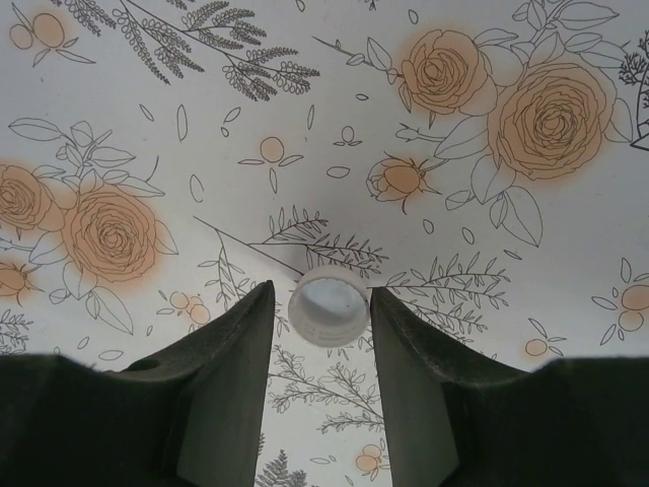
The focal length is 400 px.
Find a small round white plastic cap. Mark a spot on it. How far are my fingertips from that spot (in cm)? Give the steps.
Where the fingertips would meet: pixel (321, 293), depth ≈ 14.9 cm
Small round white plastic cap: pixel (330, 303), depth ≈ 14.3 cm
Forward = object depth - fingertip depth = 14.3 - 14.9 = -0.6 cm
Right of the fingertips ≈ 0.3 cm
Down from the fingertips ≈ 0.3 cm
Total distance = √(forward² + right² + down²) = √((-0.6)² + 0.3² + 0.3²) = 0.7 cm
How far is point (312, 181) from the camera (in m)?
0.150
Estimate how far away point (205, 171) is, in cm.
15.3
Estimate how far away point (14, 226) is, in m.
0.166
